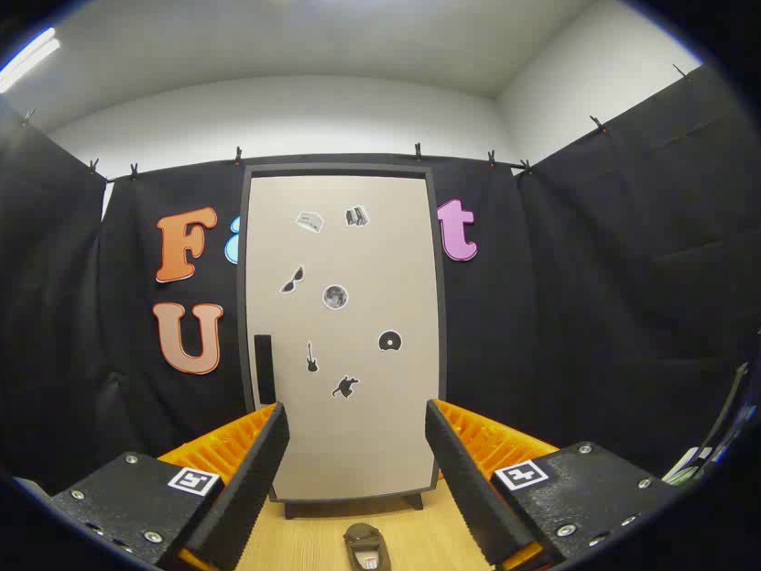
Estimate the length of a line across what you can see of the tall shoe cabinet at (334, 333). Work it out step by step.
Physical size ≈ 36.0 cm
Endpoints: (244, 333), (444, 333)
Size in the image = 444 − 244 = 200 px
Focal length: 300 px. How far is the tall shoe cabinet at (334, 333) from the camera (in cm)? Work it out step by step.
Depth = focal length × physical size / size in the image = 300 × 36.0 / 200 = 54.0 cm
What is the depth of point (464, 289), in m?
1.040
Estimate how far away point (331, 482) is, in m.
0.478
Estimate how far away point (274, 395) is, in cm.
46.8
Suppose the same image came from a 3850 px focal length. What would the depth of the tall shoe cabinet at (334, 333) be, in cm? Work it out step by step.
Depth = focal length × physical size / size in the image = 3850 × 36.0 / 200 = 693.0 cm
